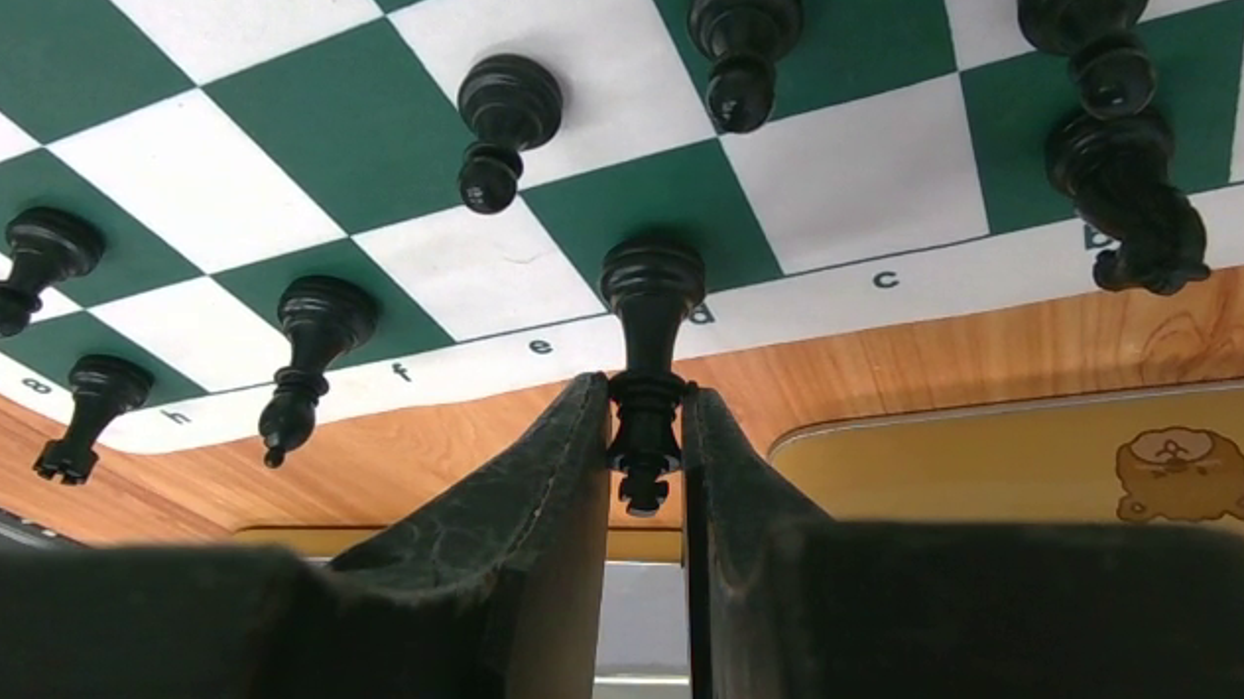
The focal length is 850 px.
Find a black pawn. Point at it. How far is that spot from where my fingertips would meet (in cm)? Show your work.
Where the fingertips would meet: pixel (644, 395), depth ≈ 14.9 cm
Black pawn: pixel (746, 0), depth ≈ 10.9 cm
Ahead = object depth − fingertip depth = 10.9 − 14.9 = -4.0 cm
Right of the fingertips ≈ 1.5 cm
Down from the fingertips ≈ -5.6 cm
Total distance = √(ahead² + right² + down²) = √((-4.0)² + 1.5² + (-5.6)²) = 7.0 cm
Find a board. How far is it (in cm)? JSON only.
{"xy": [180, 10], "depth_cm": 12.1}
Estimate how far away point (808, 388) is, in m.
0.193
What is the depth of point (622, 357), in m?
0.186
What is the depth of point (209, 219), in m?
0.157
